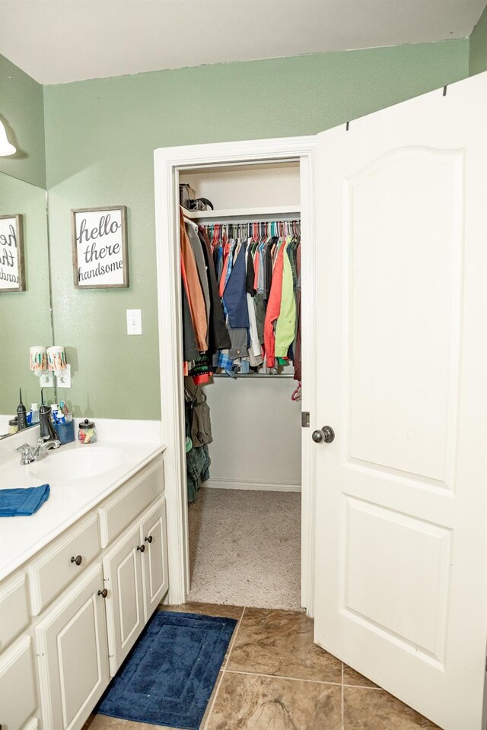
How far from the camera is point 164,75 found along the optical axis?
2.07m

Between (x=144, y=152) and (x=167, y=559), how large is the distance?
1.89 meters

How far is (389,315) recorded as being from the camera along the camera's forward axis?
5.33ft

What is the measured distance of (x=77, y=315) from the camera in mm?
2258

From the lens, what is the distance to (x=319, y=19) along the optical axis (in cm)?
173

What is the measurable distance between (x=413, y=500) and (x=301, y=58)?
5.93ft

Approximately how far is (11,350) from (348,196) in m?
1.54

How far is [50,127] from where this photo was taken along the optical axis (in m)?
2.20

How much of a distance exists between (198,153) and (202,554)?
7.06 ft

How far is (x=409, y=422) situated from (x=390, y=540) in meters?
0.44

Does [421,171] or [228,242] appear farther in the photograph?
[228,242]

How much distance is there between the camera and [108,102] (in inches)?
83.8

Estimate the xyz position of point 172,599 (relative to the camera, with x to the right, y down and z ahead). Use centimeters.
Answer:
(-35, 114, 229)

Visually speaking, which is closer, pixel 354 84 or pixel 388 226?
pixel 388 226

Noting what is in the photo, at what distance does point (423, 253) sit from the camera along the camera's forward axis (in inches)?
60.2

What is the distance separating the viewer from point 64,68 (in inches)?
80.1

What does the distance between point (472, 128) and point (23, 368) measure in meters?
1.97

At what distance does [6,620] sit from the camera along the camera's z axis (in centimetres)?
117

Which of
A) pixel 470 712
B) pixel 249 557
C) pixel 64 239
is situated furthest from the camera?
pixel 249 557

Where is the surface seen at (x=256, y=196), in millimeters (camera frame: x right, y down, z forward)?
(98, -1242, 3480)

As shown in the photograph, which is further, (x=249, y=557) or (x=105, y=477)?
(x=249, y=557)

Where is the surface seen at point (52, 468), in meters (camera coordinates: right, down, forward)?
(-0.80, 0.43, 1.98)

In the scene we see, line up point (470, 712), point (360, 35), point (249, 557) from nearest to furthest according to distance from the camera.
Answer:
point (470, 712) < point (360, 35) < point (249, 557)
